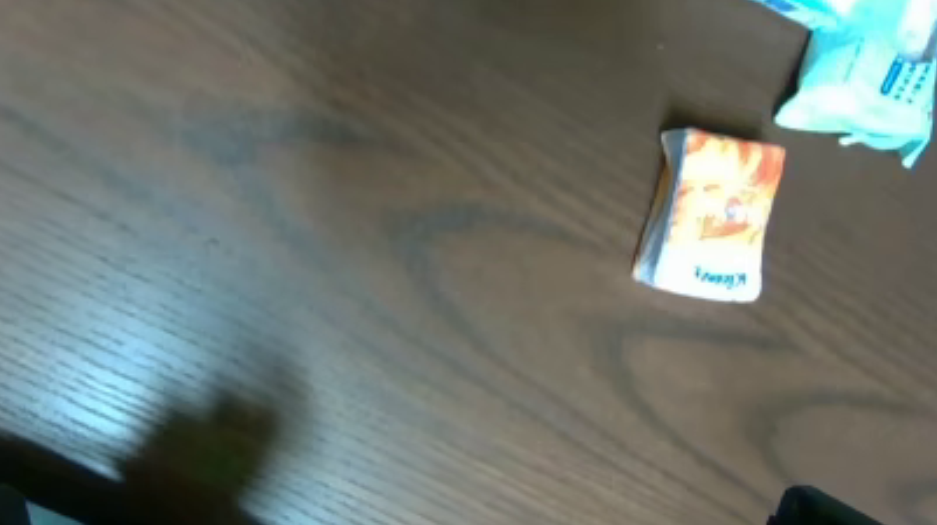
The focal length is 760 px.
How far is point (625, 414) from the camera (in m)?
0.37
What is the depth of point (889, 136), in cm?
36.6
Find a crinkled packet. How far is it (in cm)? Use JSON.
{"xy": [723, 171], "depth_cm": 33.6}
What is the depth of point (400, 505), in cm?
35.7
